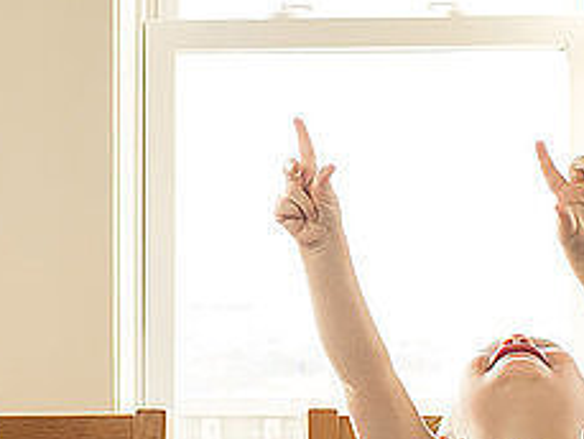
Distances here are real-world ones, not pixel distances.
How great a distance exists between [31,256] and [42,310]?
0.29 feet

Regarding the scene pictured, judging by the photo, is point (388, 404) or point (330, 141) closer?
point (388, 404)

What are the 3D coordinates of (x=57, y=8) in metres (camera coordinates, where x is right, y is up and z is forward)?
(-0.38, 0.34, 2.49)

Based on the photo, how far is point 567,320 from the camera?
2.61 m

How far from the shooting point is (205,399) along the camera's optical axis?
257 centimetres

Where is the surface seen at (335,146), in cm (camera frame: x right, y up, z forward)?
(7, 12, 262)

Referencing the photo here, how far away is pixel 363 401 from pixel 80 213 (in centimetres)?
101

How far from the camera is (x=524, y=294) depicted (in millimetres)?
2614

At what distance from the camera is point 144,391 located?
8.35 feet

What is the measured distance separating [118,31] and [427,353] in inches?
29.1

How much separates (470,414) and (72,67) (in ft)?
3.66

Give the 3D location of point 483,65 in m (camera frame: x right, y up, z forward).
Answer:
(0.32, 0.26, 2.65)

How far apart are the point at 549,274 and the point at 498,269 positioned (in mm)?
84

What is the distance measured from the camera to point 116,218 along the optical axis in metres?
2.47

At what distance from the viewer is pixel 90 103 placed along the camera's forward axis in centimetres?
247

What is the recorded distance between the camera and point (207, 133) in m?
2.62

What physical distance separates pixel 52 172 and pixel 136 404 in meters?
0.42

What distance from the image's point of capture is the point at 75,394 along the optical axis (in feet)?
7.92

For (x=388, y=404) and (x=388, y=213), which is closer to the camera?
(x=388, y=404)

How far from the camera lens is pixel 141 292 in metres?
2.56
